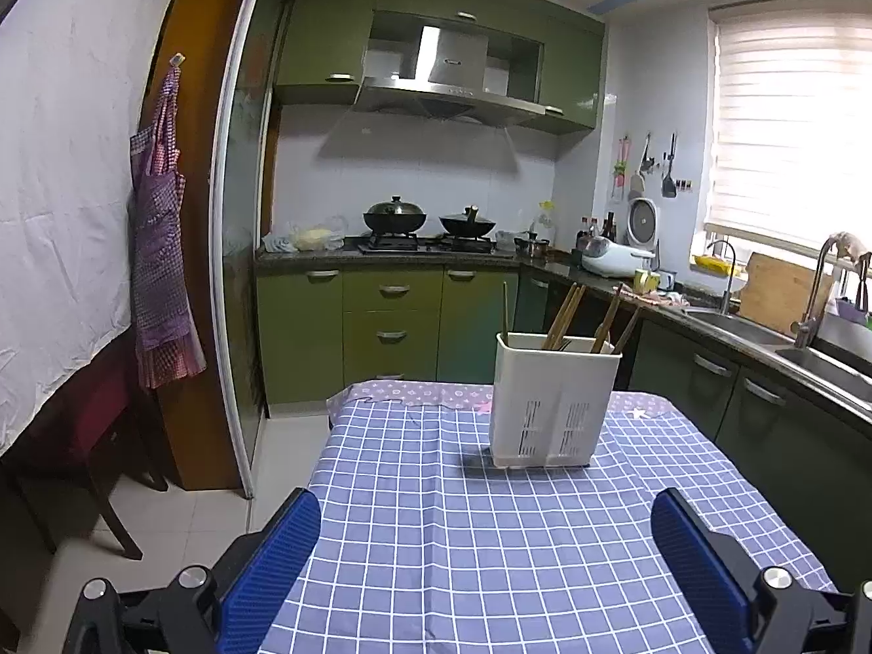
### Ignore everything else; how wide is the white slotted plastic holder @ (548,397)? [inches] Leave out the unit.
5.6

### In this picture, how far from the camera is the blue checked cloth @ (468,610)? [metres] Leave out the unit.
0.301

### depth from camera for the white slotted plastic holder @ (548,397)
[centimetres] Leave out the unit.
46.5

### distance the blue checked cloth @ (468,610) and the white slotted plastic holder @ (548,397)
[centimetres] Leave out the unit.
25.5

